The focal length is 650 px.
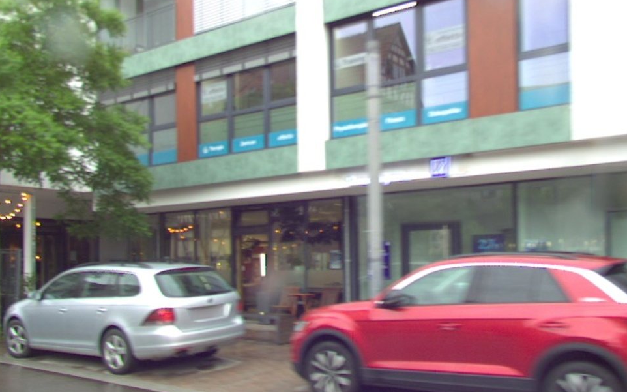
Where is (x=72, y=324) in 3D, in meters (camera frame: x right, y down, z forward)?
(-3.41, 1.78, 9.25)

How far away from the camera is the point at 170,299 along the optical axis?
8.48 metres

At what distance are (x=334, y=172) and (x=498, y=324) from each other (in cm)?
801

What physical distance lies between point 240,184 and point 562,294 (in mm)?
10349

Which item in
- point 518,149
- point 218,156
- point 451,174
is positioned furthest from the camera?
point 218,156

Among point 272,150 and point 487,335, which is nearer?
point 487,335

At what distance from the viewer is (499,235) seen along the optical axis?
14.4 metres

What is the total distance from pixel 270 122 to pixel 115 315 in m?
9.97

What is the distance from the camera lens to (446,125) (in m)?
11.8

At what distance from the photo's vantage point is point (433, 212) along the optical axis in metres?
15.6

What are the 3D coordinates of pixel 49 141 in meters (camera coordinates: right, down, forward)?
(-4.08, -0.80, 10.33)

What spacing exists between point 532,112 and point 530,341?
20.1 feet

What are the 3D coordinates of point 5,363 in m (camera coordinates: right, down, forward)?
(-5.91, 3.13, 12.49)

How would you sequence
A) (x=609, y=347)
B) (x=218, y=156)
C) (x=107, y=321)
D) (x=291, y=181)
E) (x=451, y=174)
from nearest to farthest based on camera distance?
(x=609, y=347) < (x=107, y=321) < (x=451, y=174) < (x=291, y=181) < (x=218, y=156)

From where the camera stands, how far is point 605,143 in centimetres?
1033

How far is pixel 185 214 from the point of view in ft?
63.1

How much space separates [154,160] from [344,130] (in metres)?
5.85

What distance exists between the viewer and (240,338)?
911cm

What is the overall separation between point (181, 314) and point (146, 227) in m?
5.44

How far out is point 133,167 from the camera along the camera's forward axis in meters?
12.5

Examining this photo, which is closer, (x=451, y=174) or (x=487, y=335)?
(x=487, y=335)

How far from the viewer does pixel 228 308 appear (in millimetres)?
9099

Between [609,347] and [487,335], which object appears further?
[487,335]
